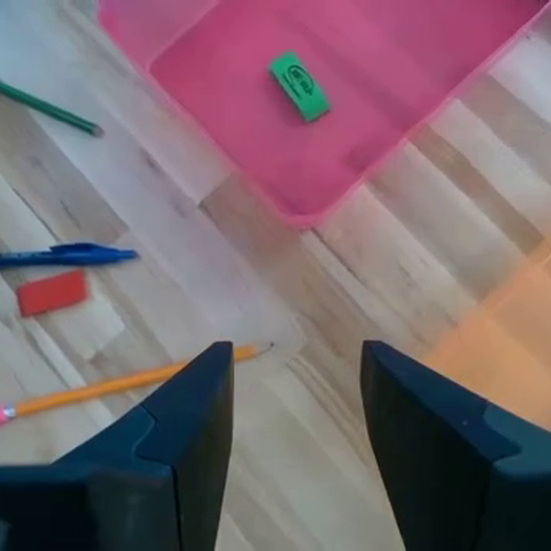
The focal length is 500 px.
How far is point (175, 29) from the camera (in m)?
0.356
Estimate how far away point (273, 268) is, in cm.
32.7
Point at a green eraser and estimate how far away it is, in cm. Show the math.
Location: (299, 84)
Edge pixels: (278, 56), (321, 116)
Span in pixels = √((321 − 278)² + (116 − 56)²) = 74 px
Actual span ≈ 5.1 cm
Distance = focal length × actual span ÷ span in pixels = 500 × 5.1 ÷ 74 = 34.5 cm
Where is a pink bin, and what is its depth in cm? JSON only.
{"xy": [391, 52], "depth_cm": 34.3}
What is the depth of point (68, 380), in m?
0.325
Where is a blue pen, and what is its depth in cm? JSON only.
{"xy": [81, 253], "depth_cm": 33.2}
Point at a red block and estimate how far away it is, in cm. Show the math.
Location: (51, 293)
Edge pixels: (19, 302), (84, 284)
Span in pixels = √((84 − 19)² + (302 − 284)²) = 67 px
Actual span ≈ 4.5 cm
Distance = focal length × actual span ÷ span in pixels = 500 × 4.5 ÷ 67 = 33.6 cm
